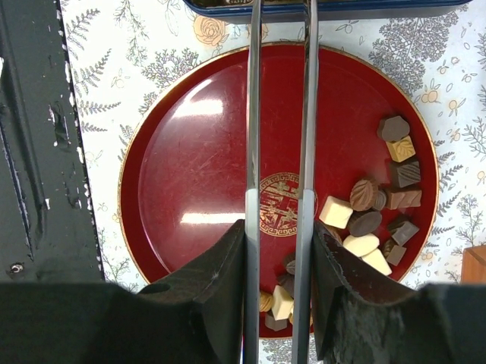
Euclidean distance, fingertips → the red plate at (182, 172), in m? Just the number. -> 0.187
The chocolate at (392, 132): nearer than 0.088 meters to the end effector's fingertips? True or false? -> false
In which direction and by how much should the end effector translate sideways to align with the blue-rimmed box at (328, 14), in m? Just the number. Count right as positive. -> 0.038
